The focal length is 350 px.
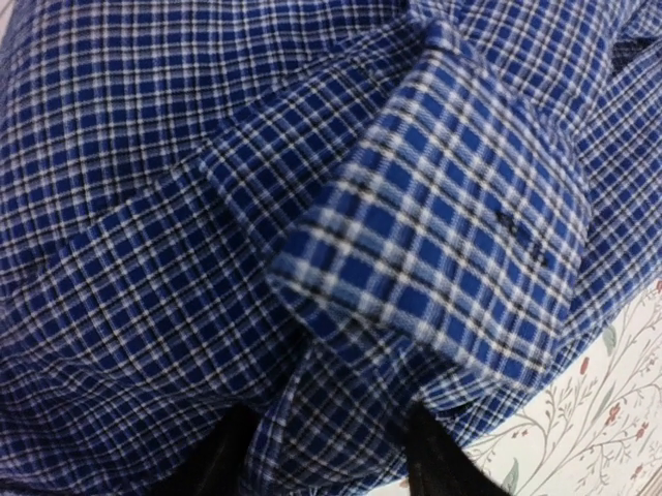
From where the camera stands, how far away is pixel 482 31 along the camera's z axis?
84 mm

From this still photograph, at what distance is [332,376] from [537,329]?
50 millimetres

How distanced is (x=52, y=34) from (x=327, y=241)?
95 millimetres

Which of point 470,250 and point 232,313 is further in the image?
point 232,313

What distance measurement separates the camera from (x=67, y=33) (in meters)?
0.07

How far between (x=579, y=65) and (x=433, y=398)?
107 mm

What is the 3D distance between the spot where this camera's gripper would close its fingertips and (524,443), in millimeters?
114

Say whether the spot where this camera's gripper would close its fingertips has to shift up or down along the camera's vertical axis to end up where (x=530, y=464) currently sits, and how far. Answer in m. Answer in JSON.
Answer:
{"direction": "down", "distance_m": 0.064}

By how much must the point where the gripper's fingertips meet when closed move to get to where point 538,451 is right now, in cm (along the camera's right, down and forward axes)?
(10.9, 5.6, 4.4)

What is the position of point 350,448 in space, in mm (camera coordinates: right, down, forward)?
(6, 55, 84)

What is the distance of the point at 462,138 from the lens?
0.07 metres

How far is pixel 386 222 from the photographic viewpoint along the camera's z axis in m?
0.06

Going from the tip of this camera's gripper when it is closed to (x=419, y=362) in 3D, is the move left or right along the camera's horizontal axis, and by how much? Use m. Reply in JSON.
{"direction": "right", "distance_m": 0.022}

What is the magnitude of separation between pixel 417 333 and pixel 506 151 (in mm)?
46

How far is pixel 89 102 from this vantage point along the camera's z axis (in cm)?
7.4

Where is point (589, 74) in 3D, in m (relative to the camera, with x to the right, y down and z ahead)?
(0.081, -0.052, 0.080)

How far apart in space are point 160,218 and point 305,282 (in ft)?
0.16

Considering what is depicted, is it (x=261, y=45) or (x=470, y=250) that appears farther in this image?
(x=261, y=45)

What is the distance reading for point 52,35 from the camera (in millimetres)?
65

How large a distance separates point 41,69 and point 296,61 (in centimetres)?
7.5

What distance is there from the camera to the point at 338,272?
62 mm

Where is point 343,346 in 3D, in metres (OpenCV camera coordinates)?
(0.003, 0.021, 0.071)

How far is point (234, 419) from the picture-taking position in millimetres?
81

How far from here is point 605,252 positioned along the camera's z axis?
3.18 inches
